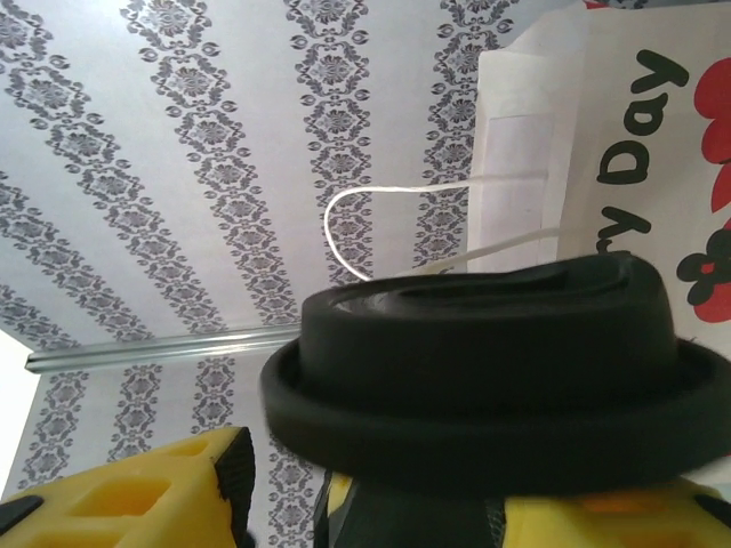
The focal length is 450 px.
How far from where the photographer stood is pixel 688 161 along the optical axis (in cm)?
15.2

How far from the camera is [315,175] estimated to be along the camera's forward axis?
21.50 inches

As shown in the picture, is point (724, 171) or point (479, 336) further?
point (724, 171)

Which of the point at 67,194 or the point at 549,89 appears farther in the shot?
the point at 67,194

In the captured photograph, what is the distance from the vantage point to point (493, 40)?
0.422 meters

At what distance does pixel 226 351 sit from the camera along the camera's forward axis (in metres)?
0.844

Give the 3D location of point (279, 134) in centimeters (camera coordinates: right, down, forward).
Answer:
(-9.4, -15.8, 49.0)

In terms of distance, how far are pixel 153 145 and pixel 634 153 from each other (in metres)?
0.477

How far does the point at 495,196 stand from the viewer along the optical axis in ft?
0.906

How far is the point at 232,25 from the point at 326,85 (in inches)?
3.93

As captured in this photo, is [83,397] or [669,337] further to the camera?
[83,397]

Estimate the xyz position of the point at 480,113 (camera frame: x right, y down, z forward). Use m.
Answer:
(0.064, -0.092, 0.249)

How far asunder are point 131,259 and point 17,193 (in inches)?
6.27

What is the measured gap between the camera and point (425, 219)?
63.5cm

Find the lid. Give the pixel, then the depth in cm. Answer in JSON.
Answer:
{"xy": [480, 355], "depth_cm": 6.1}

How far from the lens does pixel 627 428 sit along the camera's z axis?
55mm

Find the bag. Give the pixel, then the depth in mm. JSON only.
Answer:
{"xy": [640, 114], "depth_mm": 144}

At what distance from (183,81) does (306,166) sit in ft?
0.520

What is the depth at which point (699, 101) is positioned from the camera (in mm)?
143
